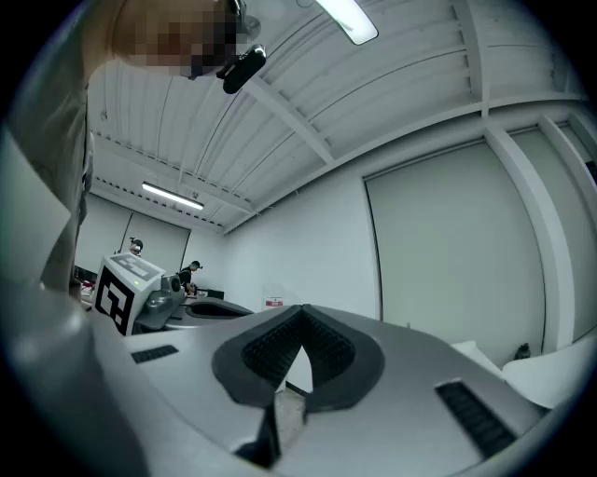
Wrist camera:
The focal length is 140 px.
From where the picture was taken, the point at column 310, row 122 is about 4.1 feet away.
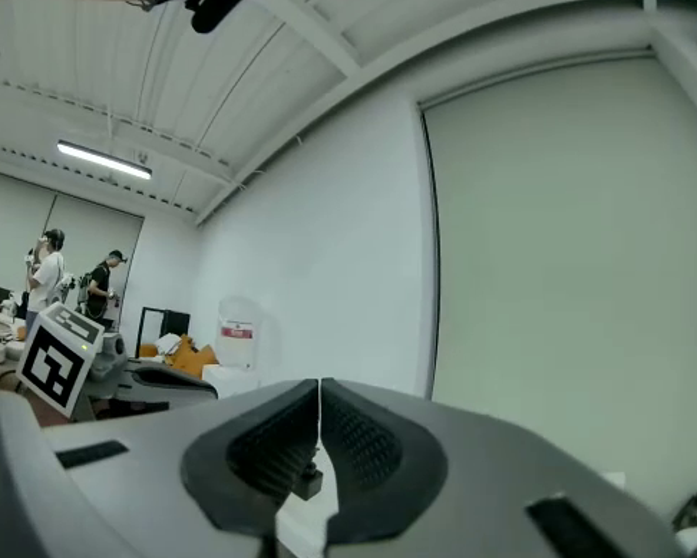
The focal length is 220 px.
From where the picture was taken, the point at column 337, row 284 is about 3.5 feet away.
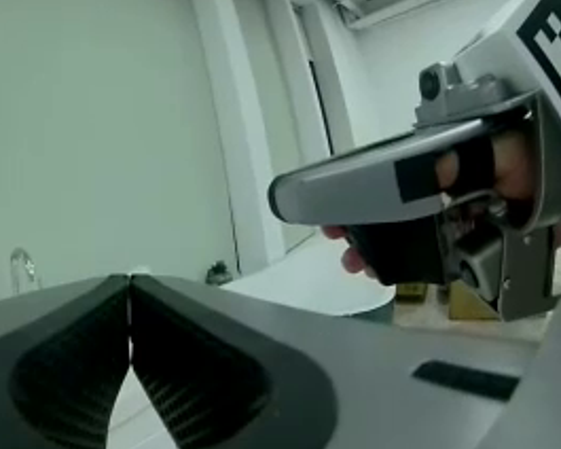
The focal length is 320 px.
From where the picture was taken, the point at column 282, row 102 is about 7.9 feet away.
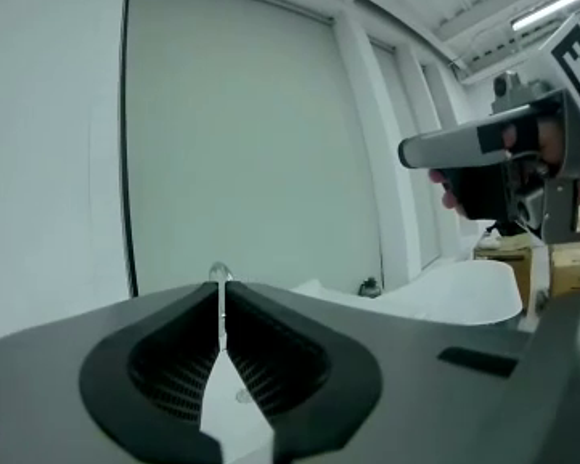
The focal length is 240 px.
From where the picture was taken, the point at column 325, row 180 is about 4.5 feet away.
